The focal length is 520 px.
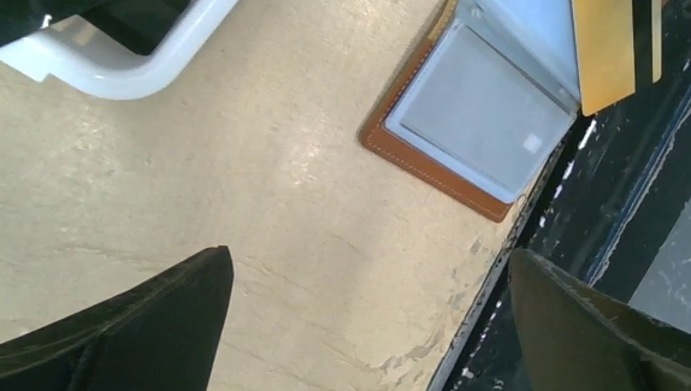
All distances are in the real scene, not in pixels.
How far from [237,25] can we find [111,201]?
89 millimetres

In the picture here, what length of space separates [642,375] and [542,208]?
0.246 metres

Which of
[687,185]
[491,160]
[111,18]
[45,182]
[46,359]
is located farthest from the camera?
[687,185]

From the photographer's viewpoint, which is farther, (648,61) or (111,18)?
(648,61)

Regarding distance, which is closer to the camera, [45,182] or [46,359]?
[46,359]

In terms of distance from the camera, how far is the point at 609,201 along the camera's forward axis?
0.309m

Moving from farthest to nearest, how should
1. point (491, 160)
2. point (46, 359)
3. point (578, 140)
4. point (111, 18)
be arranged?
point (578, 140), point (491, 160), point (111, 18), point (46, 359)

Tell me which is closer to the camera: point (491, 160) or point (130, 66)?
point (130, 66)

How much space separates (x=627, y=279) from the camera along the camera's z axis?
1.113 ft

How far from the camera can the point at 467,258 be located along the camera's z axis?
296 mm

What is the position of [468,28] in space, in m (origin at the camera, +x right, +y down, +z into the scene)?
(0.056, -0.075, 0.226)

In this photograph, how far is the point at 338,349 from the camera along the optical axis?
0.293 meters

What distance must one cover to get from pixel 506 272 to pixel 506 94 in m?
0.118

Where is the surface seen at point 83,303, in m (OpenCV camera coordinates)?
(-0.113, 0.047, 0.237)

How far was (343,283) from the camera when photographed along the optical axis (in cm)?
27.6

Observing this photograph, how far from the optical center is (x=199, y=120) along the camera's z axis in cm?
21.9

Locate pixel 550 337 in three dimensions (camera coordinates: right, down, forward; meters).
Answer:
(0.041, 0.028, 0.101)

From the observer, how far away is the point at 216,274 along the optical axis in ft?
0.435

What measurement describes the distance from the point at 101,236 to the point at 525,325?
0.590 feet

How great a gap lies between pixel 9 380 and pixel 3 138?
6.55 inches

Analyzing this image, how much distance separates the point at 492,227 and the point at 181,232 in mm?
167

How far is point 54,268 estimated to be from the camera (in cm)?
22.7

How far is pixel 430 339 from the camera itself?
31.4cm
